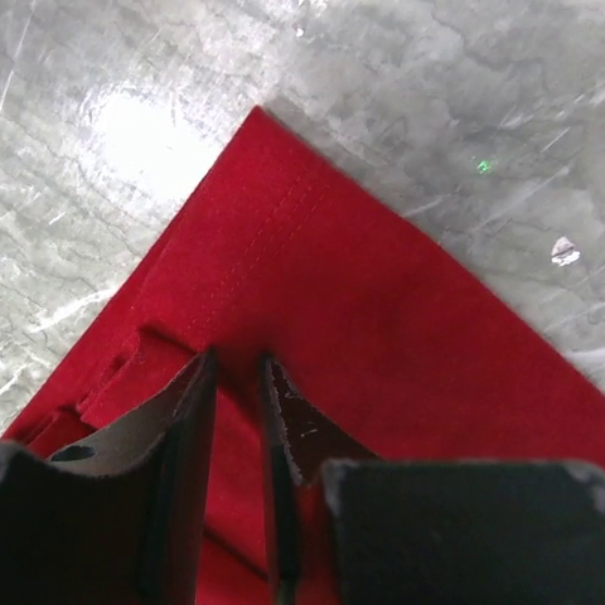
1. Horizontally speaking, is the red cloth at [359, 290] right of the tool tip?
yes
